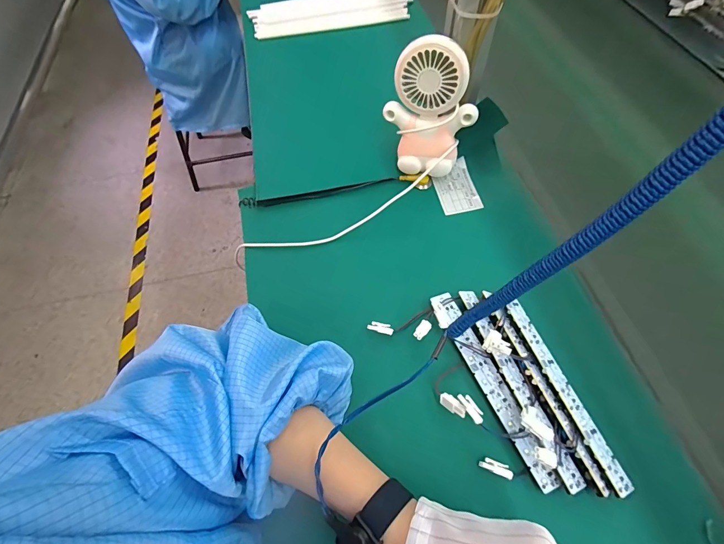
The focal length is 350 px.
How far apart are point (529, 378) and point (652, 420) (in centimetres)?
11.0

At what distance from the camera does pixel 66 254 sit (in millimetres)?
1406

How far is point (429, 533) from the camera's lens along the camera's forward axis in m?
0.223

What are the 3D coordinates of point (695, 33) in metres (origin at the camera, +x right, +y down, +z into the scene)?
(0.559, -0.399, 0.607)

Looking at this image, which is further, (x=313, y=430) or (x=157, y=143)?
(x=157, y=143)

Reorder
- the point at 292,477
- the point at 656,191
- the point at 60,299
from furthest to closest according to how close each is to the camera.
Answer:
the point at 60,299
the point at 292,477
the point at 656,191

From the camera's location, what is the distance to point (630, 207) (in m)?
0.140

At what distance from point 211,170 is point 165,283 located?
1.740ft

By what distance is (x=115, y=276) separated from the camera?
133.7 centimetres

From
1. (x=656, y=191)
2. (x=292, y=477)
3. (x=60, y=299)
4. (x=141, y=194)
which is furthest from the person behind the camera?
(x=141, y=194)

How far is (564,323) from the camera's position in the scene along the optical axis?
0.374 metres

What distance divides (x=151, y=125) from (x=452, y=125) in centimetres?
186.8

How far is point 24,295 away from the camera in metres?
1.306

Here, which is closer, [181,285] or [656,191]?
[656,191]

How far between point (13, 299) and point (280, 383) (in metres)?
1.614

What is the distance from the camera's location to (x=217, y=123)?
4.074ft

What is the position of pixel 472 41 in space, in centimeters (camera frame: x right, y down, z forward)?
(11.5, -24.0, 37.1)

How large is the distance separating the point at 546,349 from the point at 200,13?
1.090 metres

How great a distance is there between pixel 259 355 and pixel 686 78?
751 millimetres

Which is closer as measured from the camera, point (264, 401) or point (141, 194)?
point (264, 401)

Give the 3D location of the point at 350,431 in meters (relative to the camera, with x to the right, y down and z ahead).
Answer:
(-0.011, 0.152, 0.334)

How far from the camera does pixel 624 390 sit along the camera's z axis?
338mm

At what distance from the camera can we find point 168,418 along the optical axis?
238mm
